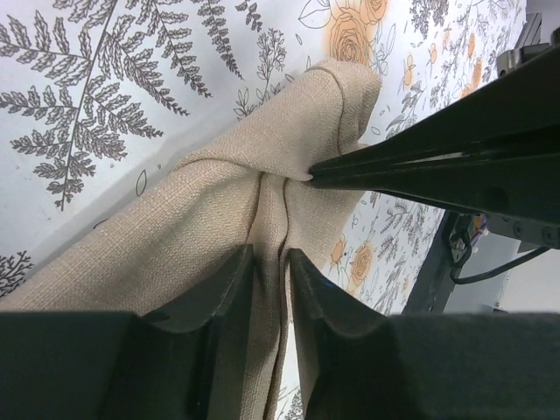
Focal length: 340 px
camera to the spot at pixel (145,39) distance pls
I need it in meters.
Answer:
Approximately 0.110m.
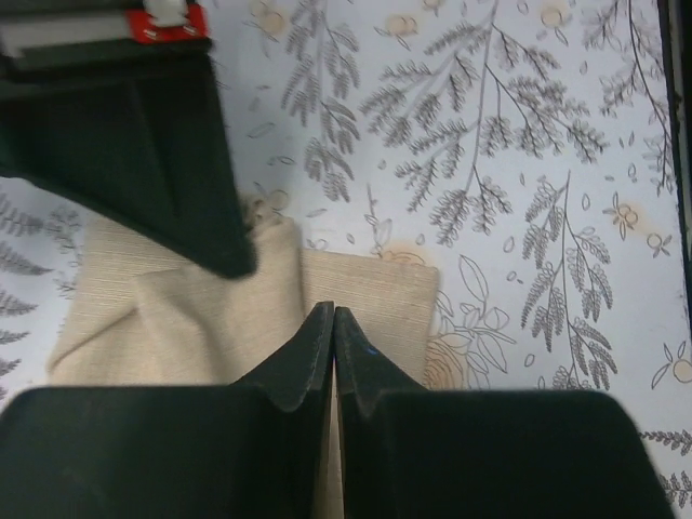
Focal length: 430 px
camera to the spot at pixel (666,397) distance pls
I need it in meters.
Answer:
Approximately 0.163m.
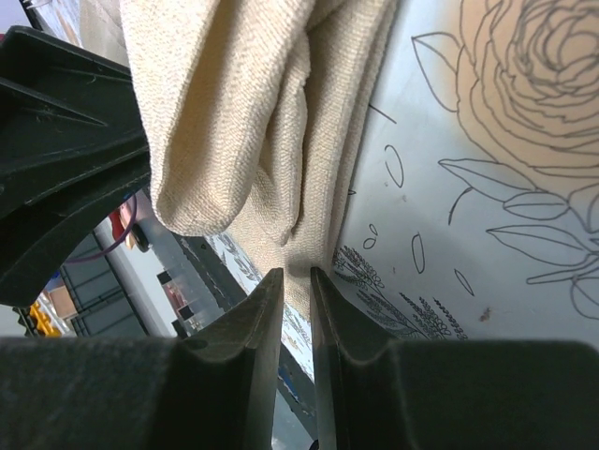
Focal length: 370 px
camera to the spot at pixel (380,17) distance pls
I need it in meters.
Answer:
Approximately 0.070m.
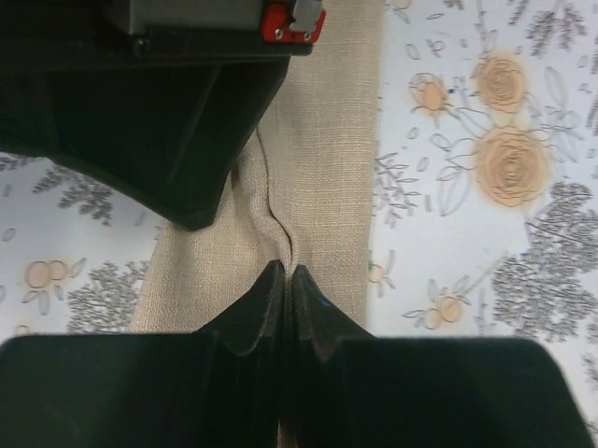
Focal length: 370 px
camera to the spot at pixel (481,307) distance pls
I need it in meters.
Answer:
Approximately 0.178m.
